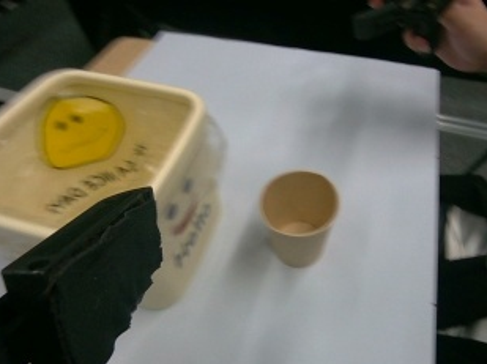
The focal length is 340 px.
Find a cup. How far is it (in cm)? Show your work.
Position in the image: (300, 196)
Endpoints: (279, 256), (311, 172)
Apparent size = sqrt((311 - 279)^2 + (256 - 172)^2) = 90 px
Actual size: about 8.7 cm
Depth = focal length * actual size / apparent size = 340 * 8.7 / 90 = 32.9 cm
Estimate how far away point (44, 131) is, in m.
0.31
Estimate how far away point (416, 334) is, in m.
0.31
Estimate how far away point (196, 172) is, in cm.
29.4
